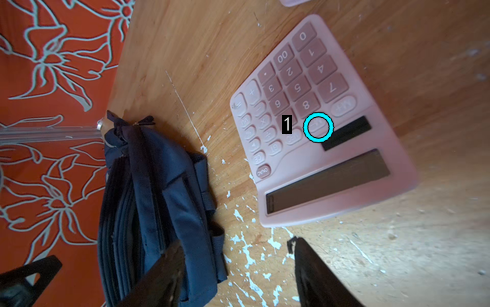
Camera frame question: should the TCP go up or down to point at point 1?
Going by the hand-eye camera, the hand must shift toward point 1 up.
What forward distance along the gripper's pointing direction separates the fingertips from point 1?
In the gripper's forward direction, the gap from the tips to point 1 measures 6.8 centimeters.
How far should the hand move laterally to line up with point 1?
In the left-right direction, point 1 is displaced from the claw by 6.5 centimeters right.
